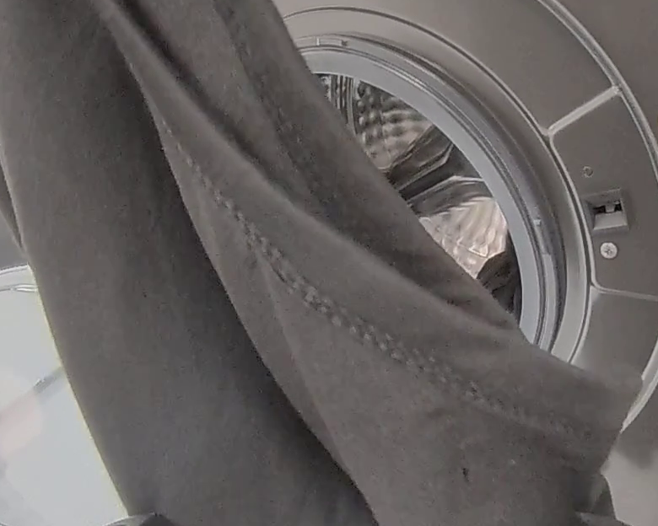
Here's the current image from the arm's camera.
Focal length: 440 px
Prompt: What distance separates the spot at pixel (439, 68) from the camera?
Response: 21.6 centimeters

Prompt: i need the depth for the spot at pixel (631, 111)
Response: 15.5 centimeters

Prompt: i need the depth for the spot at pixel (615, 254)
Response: 19.3 centimeters

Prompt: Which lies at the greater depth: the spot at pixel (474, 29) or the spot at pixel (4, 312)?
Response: the spot at pixel (4, 312)

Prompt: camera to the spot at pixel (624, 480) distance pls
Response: 24.3 centimeters

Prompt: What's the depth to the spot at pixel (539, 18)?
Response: 16.4 centimeters

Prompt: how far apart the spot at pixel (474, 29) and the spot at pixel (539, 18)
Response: 3.4 centimeters

